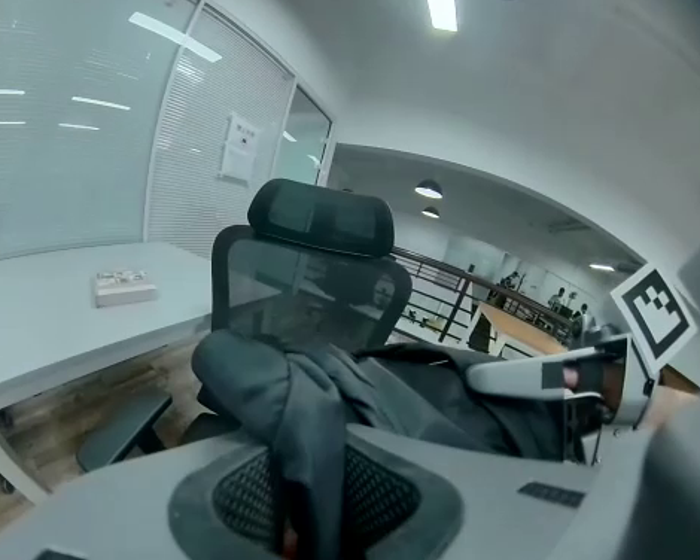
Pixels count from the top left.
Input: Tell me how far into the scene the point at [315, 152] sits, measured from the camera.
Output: It's about 8.3 feet away.
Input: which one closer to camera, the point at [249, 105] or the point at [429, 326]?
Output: The point at [249, 105] is closer.
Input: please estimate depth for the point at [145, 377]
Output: The camera is 2.9 feet from the point at [145, 377].
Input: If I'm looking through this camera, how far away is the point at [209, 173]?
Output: Close to 4.3 feet.
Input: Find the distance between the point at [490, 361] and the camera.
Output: 0.6 feet, roughly.
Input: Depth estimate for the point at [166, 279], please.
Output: Depth: 2.0 feet.
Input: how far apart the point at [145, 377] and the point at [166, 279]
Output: ~2.8 feet
